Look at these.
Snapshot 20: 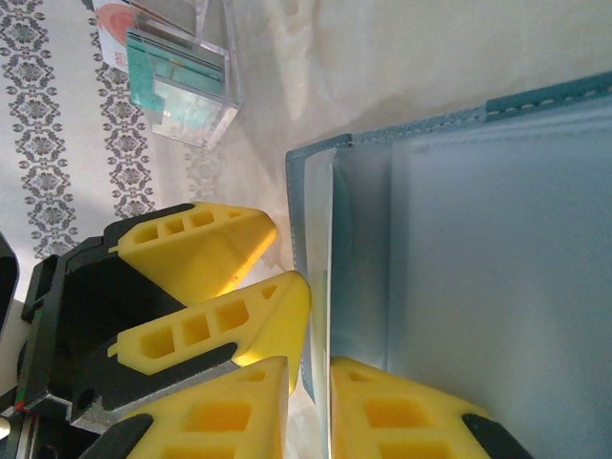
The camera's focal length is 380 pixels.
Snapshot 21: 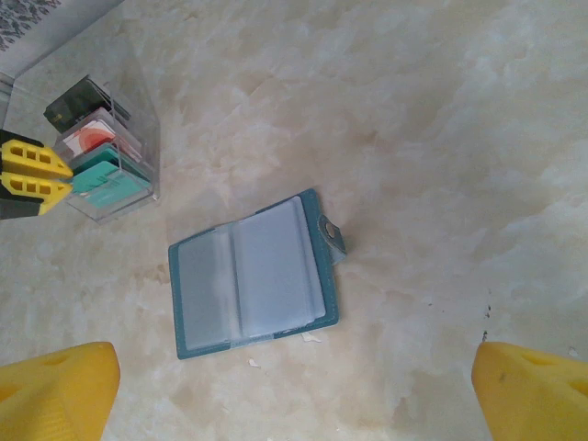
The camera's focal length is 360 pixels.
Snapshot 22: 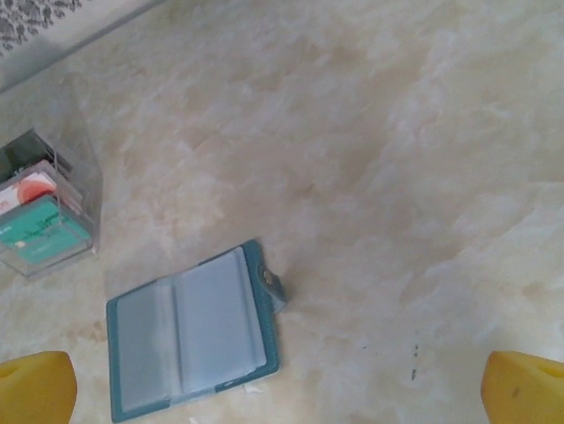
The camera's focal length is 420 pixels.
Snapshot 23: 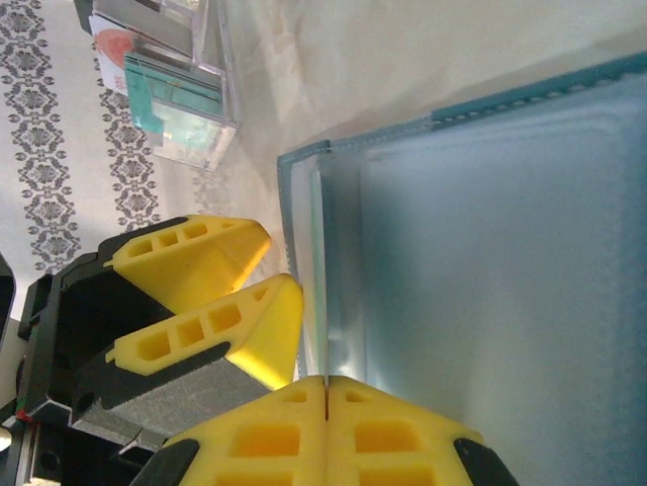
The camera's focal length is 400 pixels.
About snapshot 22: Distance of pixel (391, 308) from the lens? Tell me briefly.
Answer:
The camera depth at pixel (391, 308) is 269 millimeters.
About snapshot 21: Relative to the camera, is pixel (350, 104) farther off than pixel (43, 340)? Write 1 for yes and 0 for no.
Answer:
0
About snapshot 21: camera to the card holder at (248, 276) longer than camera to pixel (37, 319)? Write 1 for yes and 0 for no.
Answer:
0
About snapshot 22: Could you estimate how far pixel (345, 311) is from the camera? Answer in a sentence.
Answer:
Judging by eye, pixel (345, 311) is 282 millimeters from the camera.
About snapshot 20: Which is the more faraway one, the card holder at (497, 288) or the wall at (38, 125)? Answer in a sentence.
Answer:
Of the card holder at (497, 288) and the wall at (38, 125), the one farther from the camera is the wall.
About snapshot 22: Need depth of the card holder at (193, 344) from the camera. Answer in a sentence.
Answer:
Looking through the camera, the card holder at (193, 344) is about 316 millimeters away.
